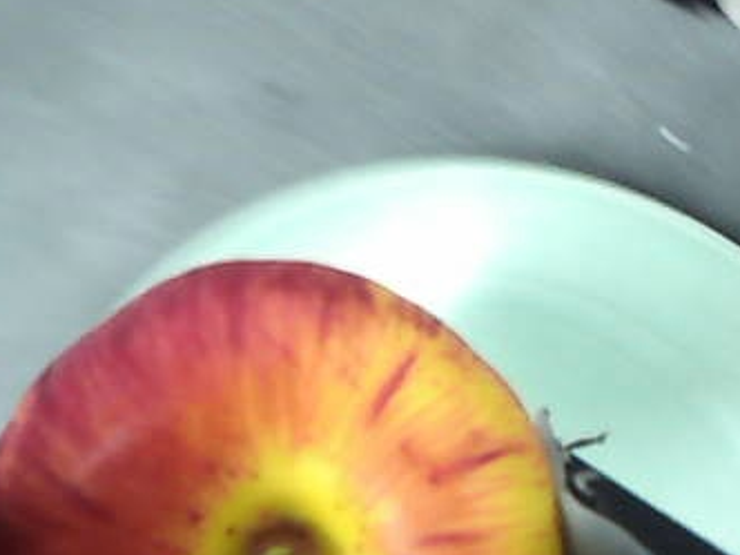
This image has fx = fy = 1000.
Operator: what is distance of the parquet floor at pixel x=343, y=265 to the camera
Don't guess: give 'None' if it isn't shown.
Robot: None
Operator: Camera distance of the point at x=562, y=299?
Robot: 25.4 centimetres.
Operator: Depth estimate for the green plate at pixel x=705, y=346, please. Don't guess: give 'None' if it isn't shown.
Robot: 24.7 centimetres.
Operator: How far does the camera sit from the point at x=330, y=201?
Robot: 24.7 centimetres.
